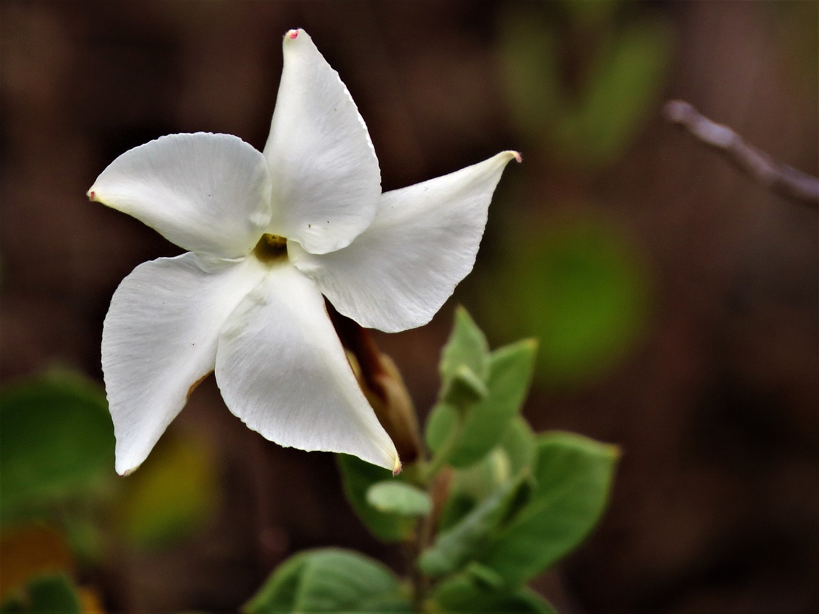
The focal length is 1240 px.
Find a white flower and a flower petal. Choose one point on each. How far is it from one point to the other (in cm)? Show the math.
White flower: pixel (278, 268), depth ≈ 15.4 cm
Flower petal: pixel (409, 250), depth ≈ 14.7 cm
Gap in the image plane ≈ 1.6 cm
Depth gap = 15.4 - 14.7 = 0.7 cm
Straight-line distance = sqrt(gap in the image plane^2 + depth gap^2) = sqrt(1.6^2 + 0.7^2) = 1.7 cm
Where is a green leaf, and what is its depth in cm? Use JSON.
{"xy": [555, 506], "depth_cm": 19.0}
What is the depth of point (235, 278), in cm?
15.3
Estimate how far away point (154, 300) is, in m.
0.148
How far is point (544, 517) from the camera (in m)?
0.189
